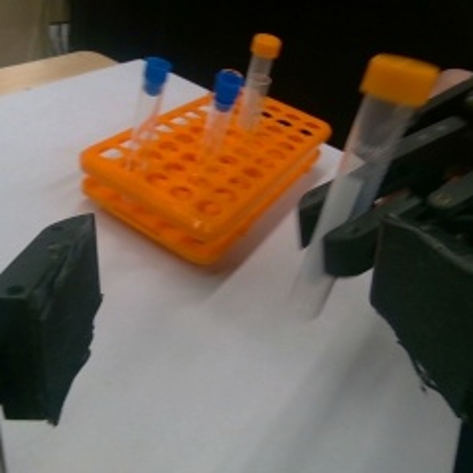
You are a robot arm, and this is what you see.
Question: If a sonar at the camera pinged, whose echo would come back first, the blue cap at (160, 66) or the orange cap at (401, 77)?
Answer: The orange cap.

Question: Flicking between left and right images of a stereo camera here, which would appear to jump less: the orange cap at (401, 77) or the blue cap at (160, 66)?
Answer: The blue cap.

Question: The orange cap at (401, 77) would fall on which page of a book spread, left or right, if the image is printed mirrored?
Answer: Left.

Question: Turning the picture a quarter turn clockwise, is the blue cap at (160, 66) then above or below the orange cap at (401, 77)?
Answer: Above.

